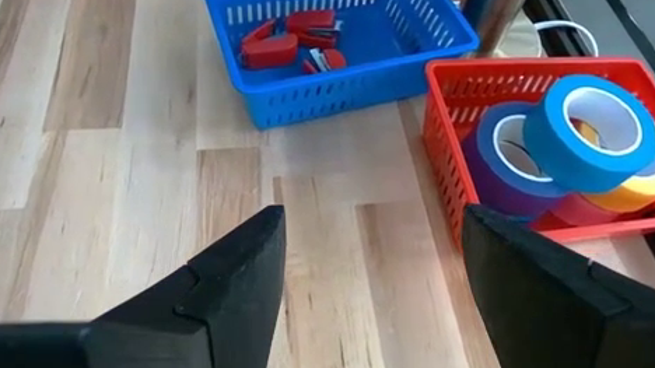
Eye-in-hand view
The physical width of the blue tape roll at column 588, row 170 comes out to 5.6 cm.
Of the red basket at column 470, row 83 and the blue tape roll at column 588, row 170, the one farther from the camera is the red basket.
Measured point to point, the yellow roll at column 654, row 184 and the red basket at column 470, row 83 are 11.4 cm apart.
